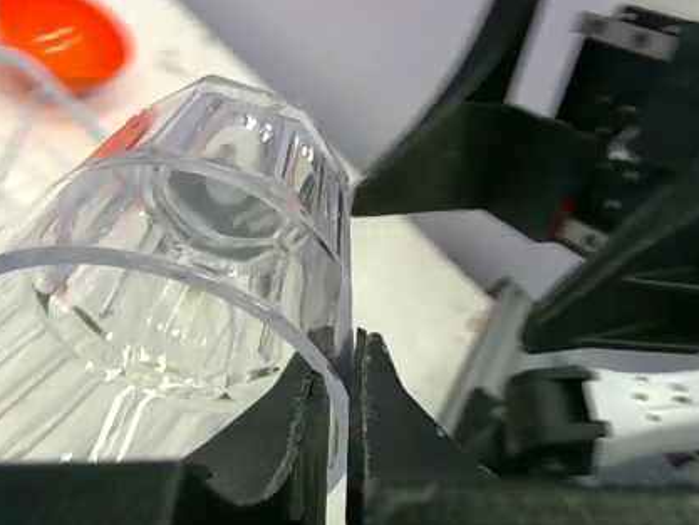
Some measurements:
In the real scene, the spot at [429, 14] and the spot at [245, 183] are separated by twenty-five inches, point to point.
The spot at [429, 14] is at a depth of twenty-eight inches.
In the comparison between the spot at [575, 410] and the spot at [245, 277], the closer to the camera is the spot at [245, 277].
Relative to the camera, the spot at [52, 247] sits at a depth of four inches.
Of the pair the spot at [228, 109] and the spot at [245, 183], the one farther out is the spot at [228, 109].
